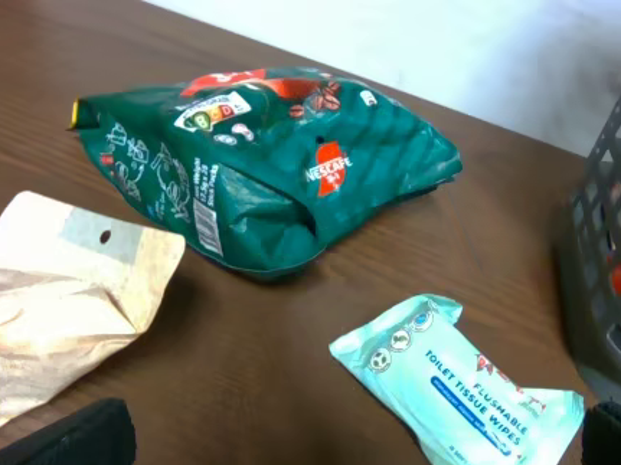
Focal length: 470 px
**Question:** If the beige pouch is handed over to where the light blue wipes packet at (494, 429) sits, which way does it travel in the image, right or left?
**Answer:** right

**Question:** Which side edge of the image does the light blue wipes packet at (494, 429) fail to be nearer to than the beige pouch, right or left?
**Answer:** left

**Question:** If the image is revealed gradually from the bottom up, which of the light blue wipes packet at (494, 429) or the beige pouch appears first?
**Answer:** the light blue wipes packet

